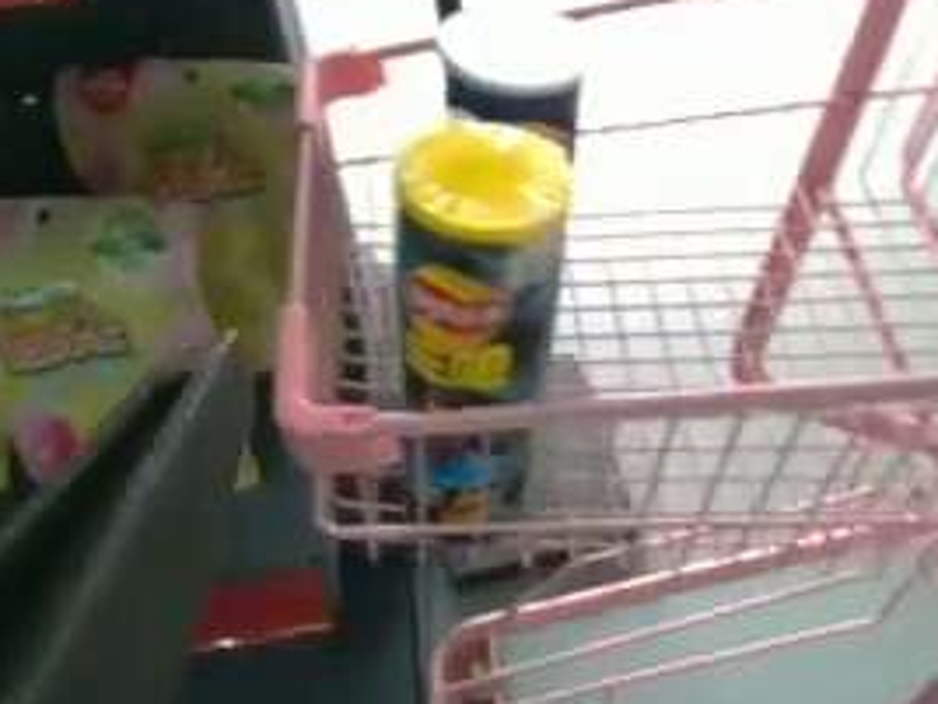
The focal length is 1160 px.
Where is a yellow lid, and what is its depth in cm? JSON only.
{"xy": [481, 169], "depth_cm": 44.3}
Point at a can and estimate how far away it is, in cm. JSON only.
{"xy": [505, 47], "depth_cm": 51.5}
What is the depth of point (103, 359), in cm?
64.3
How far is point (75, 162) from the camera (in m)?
0.728
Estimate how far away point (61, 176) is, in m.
0.792
